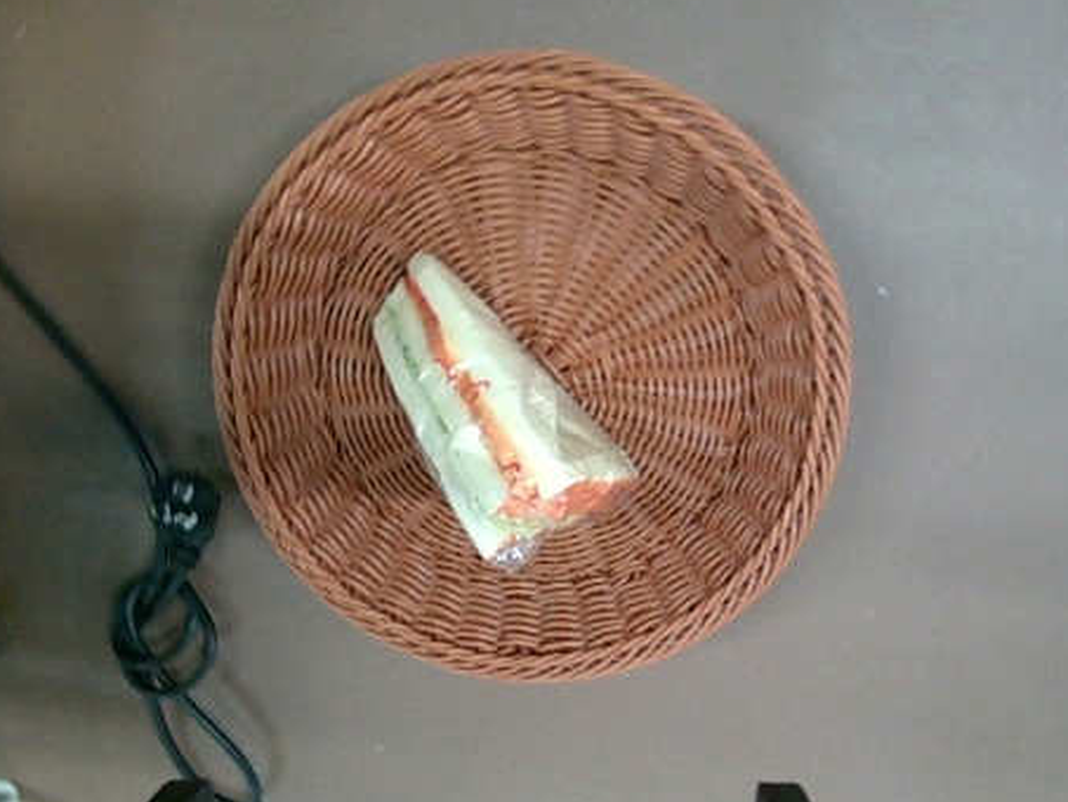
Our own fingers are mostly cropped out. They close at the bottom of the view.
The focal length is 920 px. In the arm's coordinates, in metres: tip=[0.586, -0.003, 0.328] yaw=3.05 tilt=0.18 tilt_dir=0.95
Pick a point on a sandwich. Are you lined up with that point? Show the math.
Sandwich: pixel (500, 416)
Where the gripper would land: (575, 465)
Offset right in the picture ≈ -0.031 m
Offset up in the picture ≈ 0.017 m
Picture right, in the arm's axes = (cos(yaw), sin(yaw)) = (cos(3.05), sin(3.05)) = (-0.996, 0.091)
Picture up, in the arm's axes = (-sin(yaw), cos(yaw)) = (-0.091, -0.996)
Move = offset right · picture right + offset up · picture up = -0.031 · (-0.996, 0.091) + 0.017 · (-0.091, -0.996) = (0.029, -0.020) m
Target = tip + move = (0.586, -0.003) + (0.029, -0.020) = (0.615, -0.023) m
Length of the move = √(0.029² + (-0.020)²) = 0.035 m
Lined up (within 0.02 m)? 0.035 ≥ 0.02, so no
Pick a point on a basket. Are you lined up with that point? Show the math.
Basket: pixel (741, 234)
Where the gripper would land: (575, 465)
Offset right in the picture ≈ 0.069 m
Offset up in the picture ≈ 0.086 m
Picture right, in the arm's axes = (cos(yaw), sin(yaw)) = (cos(3.05), sin(3.05)) = (-0.996, 0.091)
Picture up, in the arm's axes = (-sin(yaw), cos(yaw)) = (-0.091, -0.996)
Move = offset right · picture right + offset up · picture up = 0.069 · (-0.996, 0.091) + 0.086 · (-0.091, -0.996) = (-0.077, -0.079) m
Target = tip + move = (0.586, -0.003) + (-0.077, -0.079) = (0.509, -0.082) m
Length of the move = √((-0.077)² + (-0.079)²) = 0.110 m
Lined up (within 0.02 m)? 0.110 ≥ 0.02, so no
